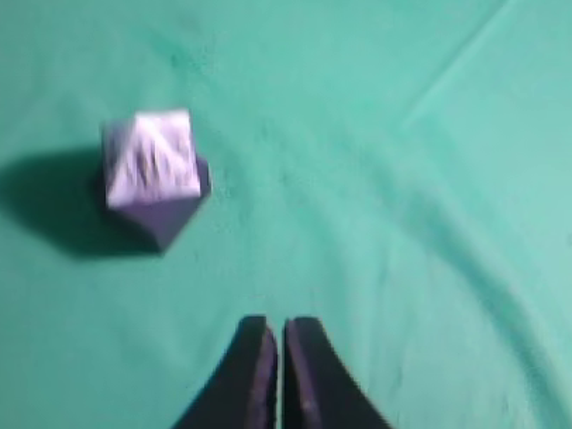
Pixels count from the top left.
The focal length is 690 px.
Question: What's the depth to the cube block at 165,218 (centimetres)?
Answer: 45.6 cm

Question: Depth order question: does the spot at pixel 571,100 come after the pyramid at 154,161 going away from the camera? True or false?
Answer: True

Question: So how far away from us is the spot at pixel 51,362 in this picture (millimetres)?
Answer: 461 mm

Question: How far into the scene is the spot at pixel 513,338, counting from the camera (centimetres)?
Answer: 49.5 cm

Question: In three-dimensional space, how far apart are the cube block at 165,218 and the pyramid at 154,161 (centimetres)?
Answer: 4.4 cm

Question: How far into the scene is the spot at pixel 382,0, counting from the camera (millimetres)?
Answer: 576 mm

